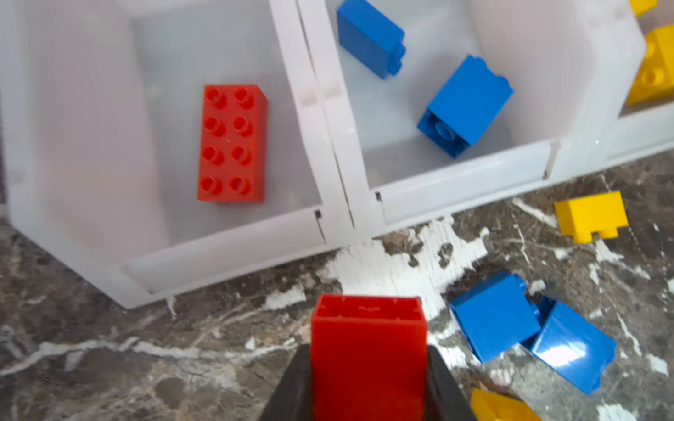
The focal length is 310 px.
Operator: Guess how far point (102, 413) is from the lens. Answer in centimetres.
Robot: From the lens, point (102, 413) is about 20 centimetres away.
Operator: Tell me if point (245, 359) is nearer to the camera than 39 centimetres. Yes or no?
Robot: yes
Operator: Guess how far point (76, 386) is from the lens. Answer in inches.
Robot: Point (76, 386) sits 8 inches from the camera.
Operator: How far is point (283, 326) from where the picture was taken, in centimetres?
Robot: Relative to the camera, point (283, 326) sits at a depth of 19 centimetres.
